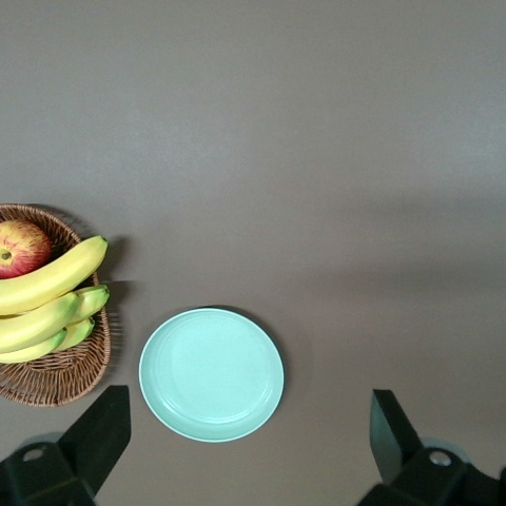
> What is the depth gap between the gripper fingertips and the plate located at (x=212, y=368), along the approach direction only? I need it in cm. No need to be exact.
around 40 cm
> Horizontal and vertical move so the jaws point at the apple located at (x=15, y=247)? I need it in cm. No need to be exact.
left by 30 cm; up by 5 cm
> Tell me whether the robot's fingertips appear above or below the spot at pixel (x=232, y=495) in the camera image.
above
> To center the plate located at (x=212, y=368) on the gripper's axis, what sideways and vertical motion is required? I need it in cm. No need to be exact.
left by 8 cm; down by 13 cm
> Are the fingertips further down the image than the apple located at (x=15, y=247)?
yes
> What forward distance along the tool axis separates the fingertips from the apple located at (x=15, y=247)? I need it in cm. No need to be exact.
around 32 cm
